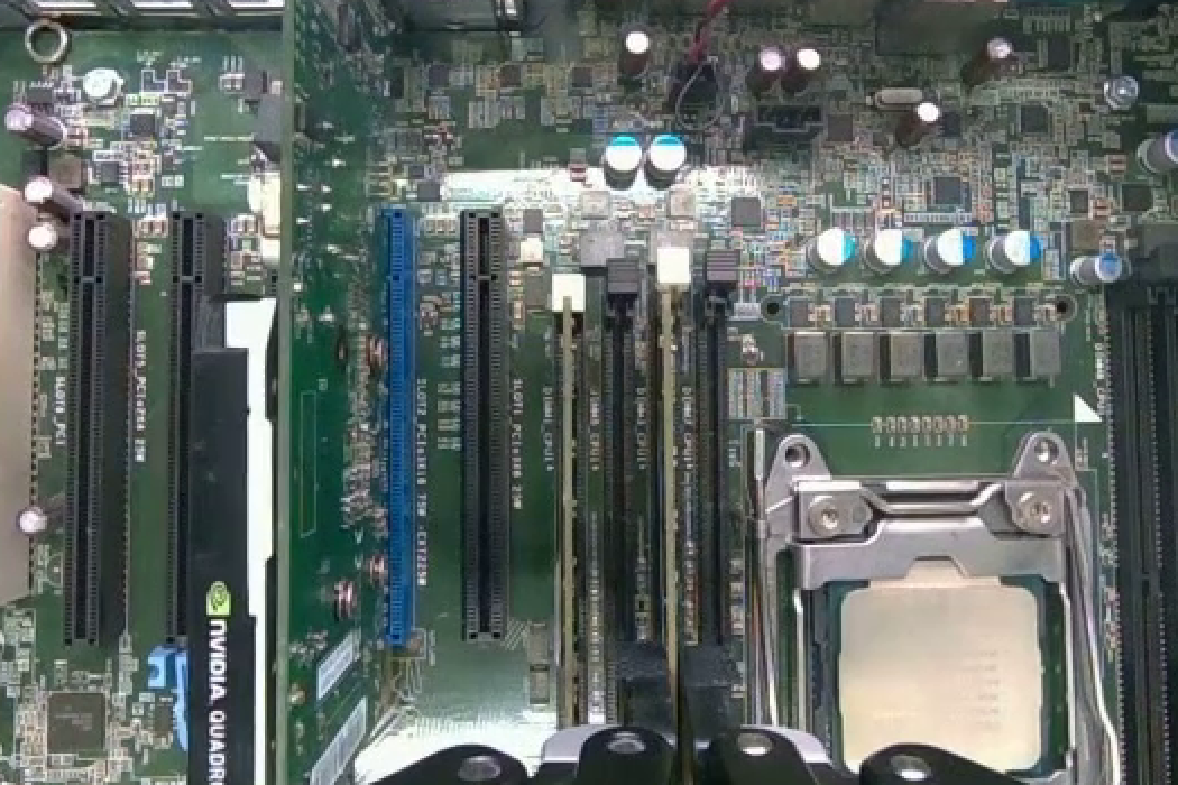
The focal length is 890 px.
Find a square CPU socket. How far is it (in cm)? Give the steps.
Location: (943, 653)
Edge pixels: (840, 664), (1042, 667)
Size in pixels = √((1042 − 840)² + (667 − 664)²) = 202 px
True size ≈ 4.3 cm
Depth = focal length × true size / size in pixels = 890 × 4.3 / 202 = 18.9 cm
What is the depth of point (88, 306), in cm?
18.5
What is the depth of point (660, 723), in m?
0.130
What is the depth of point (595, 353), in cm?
19.3
